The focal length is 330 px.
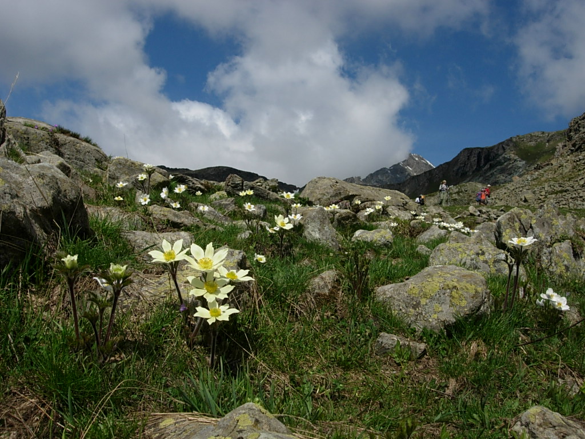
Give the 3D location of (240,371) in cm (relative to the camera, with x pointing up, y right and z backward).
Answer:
(-127, -43, -277)

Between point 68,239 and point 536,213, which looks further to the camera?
point 536,213

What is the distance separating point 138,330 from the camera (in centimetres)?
279

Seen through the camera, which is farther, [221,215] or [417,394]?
[221,215]

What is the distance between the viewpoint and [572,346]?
3.53 m

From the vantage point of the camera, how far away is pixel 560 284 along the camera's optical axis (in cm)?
561

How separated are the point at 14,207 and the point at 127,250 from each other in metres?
1.21

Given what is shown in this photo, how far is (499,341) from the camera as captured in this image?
353 centimetres

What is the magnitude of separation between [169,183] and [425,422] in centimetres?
896

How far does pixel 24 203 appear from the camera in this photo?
3.13 meters

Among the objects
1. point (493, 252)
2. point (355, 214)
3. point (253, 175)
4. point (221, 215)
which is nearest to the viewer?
point (493, 252)

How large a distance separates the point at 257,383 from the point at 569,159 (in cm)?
5677

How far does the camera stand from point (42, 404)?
2086 millimetres

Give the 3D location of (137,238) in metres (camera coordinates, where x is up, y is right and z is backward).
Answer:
(-0.24, -1.98, -4.24)

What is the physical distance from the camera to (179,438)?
1.79 metres

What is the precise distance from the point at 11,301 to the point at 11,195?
1011 mm

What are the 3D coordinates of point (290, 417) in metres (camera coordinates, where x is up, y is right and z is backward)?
(-1.38, -0.01, -2.31)

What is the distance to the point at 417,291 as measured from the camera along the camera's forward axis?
3961 millimetres

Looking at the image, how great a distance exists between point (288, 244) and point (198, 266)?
3187mm

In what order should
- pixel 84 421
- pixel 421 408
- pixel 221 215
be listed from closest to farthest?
pixel 84 421
pixel 421 408
pixel 221 215

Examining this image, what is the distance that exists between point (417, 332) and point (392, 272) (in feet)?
4.29

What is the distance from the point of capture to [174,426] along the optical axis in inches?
77.5

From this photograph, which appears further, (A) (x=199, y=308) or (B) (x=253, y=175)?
(B) (x=253, y=175)
